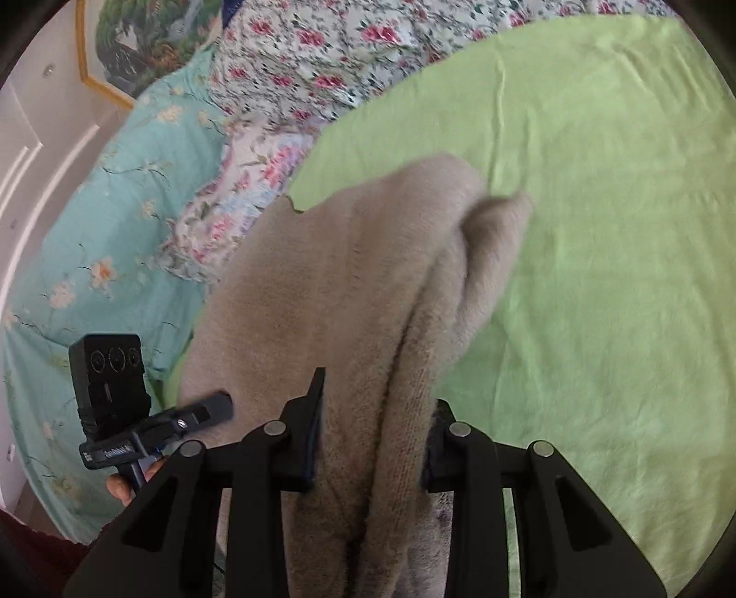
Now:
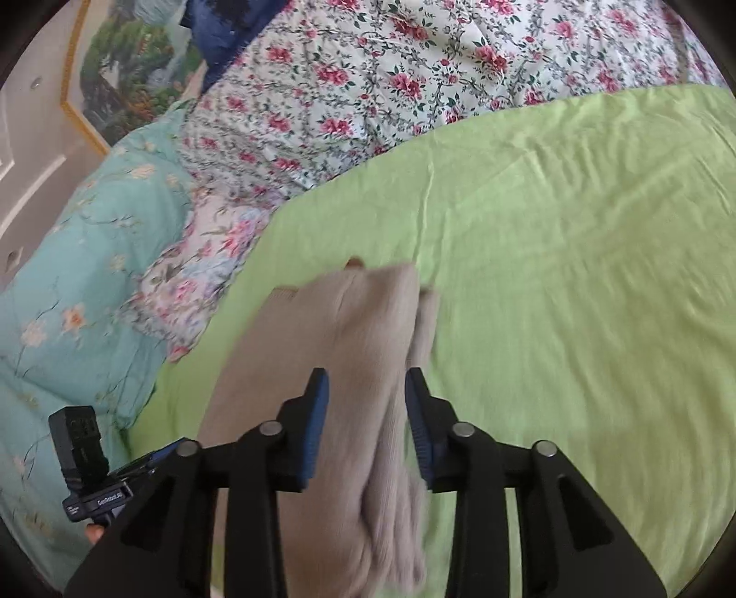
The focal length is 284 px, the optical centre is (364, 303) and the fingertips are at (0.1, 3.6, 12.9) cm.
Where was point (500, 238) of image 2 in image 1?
[605, 145]
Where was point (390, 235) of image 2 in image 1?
[458, 140]
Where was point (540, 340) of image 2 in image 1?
[677, 290]
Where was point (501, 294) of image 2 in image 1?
[619, 216]
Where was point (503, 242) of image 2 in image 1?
[609, 151]
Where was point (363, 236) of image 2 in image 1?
[423, 144]
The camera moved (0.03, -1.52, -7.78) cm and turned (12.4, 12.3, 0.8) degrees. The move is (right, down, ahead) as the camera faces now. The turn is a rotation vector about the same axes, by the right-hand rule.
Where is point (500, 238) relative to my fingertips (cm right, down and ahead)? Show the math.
In image 1: (605, 145)
Lens distortion: too large to triangulate
Depth ≈ 24.0 cm
Right of the camera ≈ 12.7 cm
Down from the camera ≈ -6.2 cm
Offset = (right, down, depth) − fingertips = (12.7, -6.2, 24.0) − (0.1, 3.6, 12.9) = (12.6, -9.8, 11.1) cm
Between the fingers? no
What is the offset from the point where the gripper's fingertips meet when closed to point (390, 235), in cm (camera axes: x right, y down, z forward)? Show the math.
In image 1: (458, 140)
Lens distortion: too large to triangulate
Depth ≈ 32.8 cm
Right of the camera ≈ 3.1 cm
Down from the camera ≈ -8.1 cm
Offset = (right, down, depth) − fingertips = (3.1, -8.1, 32.8) − (0.1, 3.6, 12.9) = (3.0, -11.7, 19.9) cm
Between the fingers? no
